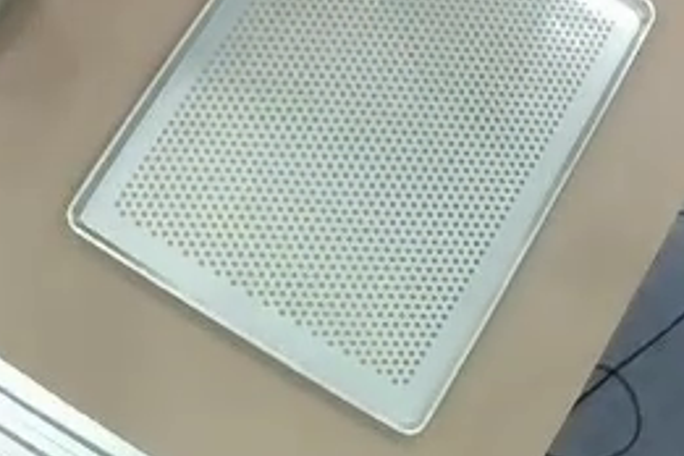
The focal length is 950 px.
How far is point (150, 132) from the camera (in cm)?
69.7
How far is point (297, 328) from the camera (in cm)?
69.3
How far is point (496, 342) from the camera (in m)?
0.715
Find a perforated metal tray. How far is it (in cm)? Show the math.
Position in the image: (339, 166)
Endpoints: (203, 14), (537, 226)
Size in pixels = √((537 - 203)² + (226 - 14)²) = 396 px
Physical size ≈ 30.6 cm
Depth = focal length × physical size / size in pixels = 950 × 30.6 / 396 = 73.4 cm
